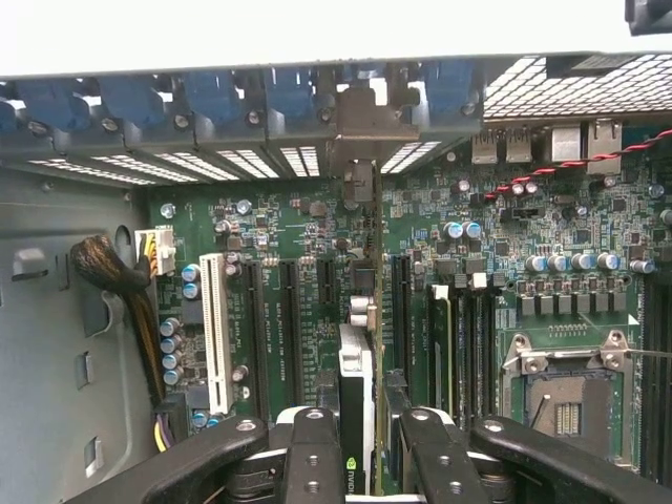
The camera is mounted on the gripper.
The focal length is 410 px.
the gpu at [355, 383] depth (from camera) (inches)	5.2
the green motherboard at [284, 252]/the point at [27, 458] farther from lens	green motherboard at [284, 252]
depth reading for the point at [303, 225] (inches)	9.0
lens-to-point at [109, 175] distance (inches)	6.8
